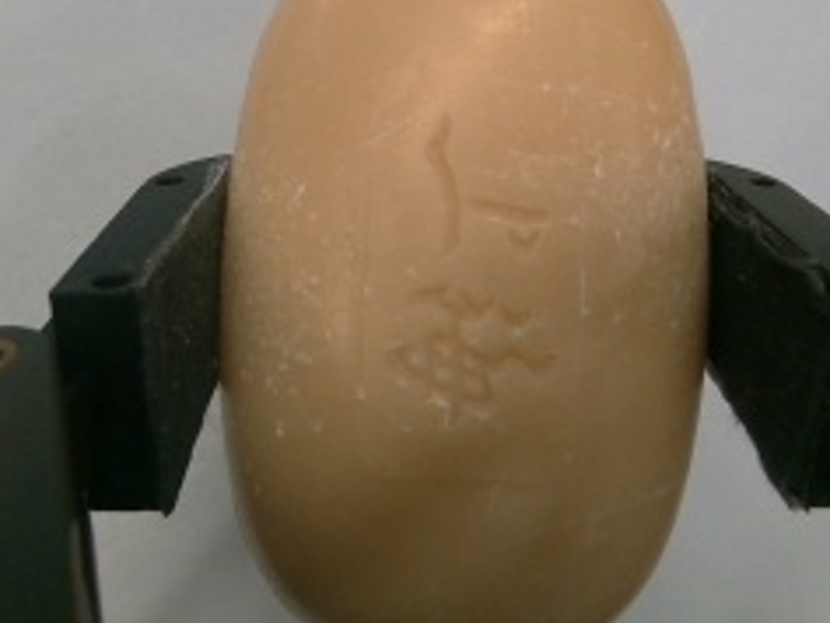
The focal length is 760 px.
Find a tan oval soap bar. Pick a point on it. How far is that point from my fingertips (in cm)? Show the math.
Where the fingertips would meet: at (443, 198), depth ≈ 10.8 cm
Tan oval soap bar: at (467, 232), depth ≈ 8.0 cm
Ahead = object depth - fingertip depth = 8.0 - 10.8 = -2.8 cm
Right of the fingertips ≈ 0.1 cm
Down from the fingertips ≈ 0.5 cm
Straight-line distance = √(ahead² + right² + down²) = √((-2.8)² + 0.1² + 0.5²) = 2.8 cm
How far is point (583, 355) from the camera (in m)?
0.081
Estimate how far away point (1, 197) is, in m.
0.153
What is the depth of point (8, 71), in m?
0.158
